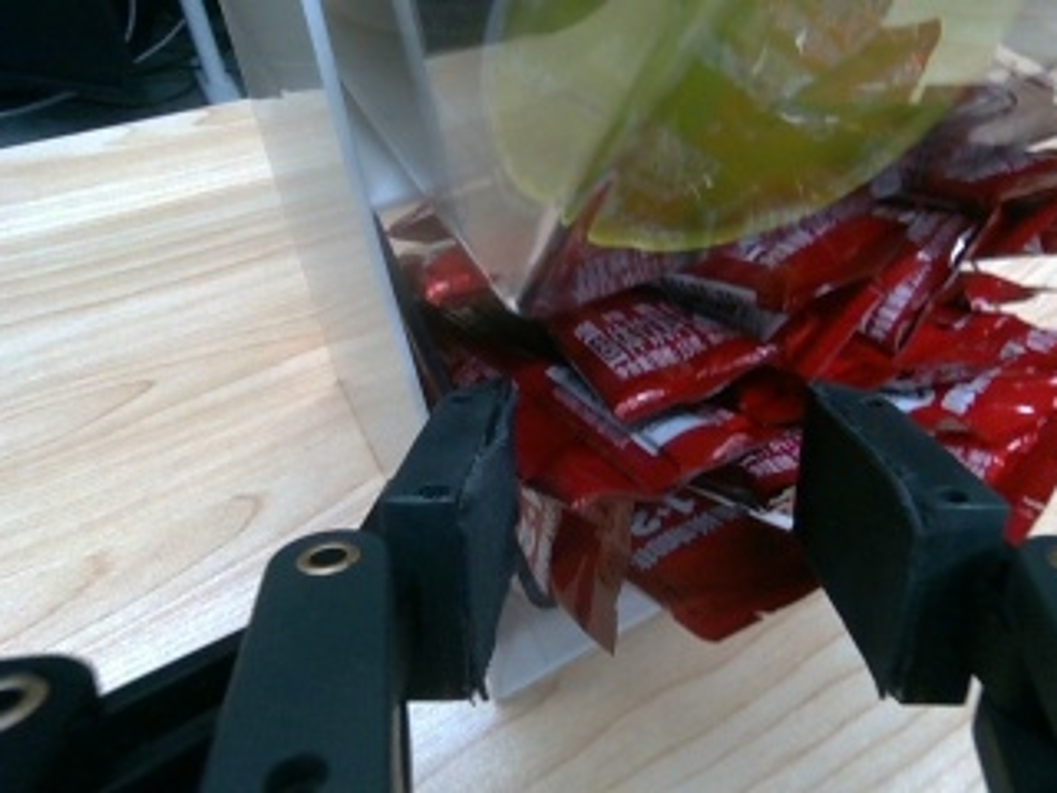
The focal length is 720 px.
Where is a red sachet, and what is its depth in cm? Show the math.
Pixel: (721, 569)
Edge pixels: (685, 625), (744, 514)
Size in pixels = √((744 − 685)² + (625 − 514)²) = 126 px
Real size ≈ 1.8 cm
Depth = focal length × real size ÷ size in pixels = 720 × 1.8 ÷ 126 = 10.3 cm
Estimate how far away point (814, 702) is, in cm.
18.7
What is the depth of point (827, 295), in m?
0.104
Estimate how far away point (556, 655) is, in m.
0.188
